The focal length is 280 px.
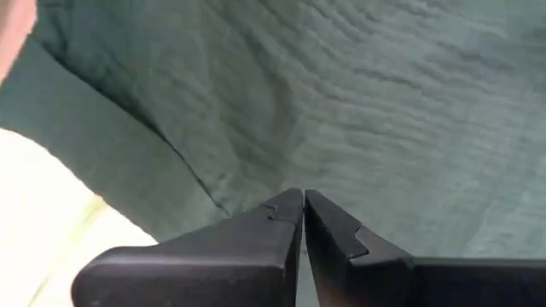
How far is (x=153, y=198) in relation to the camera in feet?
0.405

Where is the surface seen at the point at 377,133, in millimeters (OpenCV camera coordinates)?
(46, -10, 125)

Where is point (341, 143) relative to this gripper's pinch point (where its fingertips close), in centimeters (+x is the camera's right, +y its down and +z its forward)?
(2.0, -2.5, 1.5)

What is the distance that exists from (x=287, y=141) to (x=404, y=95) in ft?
0.181

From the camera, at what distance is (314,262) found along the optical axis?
0.087m

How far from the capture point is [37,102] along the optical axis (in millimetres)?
107

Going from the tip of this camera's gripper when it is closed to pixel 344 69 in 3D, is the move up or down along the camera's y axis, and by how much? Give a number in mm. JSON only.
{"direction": "up", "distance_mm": 55}

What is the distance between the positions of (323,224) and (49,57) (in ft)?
0.388

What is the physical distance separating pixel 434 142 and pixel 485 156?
2.2 centimetres

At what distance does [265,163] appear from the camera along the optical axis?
12.6cm

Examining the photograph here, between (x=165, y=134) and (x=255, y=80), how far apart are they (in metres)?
0.045

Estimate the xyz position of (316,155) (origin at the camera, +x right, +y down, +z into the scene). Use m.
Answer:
(0.018, 0.000, 0.124)

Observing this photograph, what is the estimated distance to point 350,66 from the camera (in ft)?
0.379

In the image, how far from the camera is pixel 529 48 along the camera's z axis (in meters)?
0.116

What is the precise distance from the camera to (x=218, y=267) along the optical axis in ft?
0.114

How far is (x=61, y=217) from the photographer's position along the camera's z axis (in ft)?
0.396

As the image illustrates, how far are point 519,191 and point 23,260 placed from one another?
0.232 metres

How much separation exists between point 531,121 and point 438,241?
2.73 inches

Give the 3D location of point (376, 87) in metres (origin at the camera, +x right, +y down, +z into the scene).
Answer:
(0.044, -0.030, 0.119)

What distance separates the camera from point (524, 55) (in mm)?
116

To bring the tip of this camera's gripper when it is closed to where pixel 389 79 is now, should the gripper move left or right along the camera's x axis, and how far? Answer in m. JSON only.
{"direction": "right", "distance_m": 0.039}

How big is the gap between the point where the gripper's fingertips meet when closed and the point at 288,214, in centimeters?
3.1
